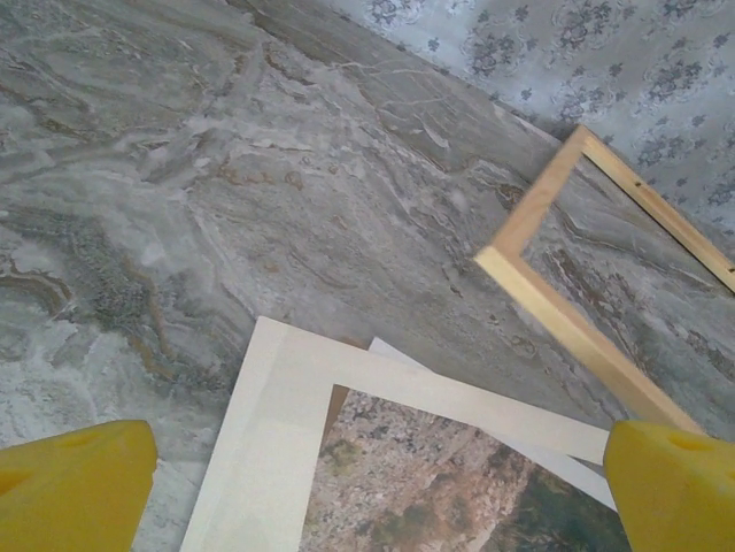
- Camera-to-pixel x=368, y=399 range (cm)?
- Roughly 25.5 cm
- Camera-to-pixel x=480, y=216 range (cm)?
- Roughly 37.7 cm
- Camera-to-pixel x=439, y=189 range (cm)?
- Roughly 37.2 cm
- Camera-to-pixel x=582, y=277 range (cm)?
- Roughly 39.5 cm
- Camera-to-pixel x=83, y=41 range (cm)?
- Roughly 29.7 cm
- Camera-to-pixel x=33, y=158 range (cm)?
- Roughly 24.5 cm
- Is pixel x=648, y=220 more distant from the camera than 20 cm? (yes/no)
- Yes
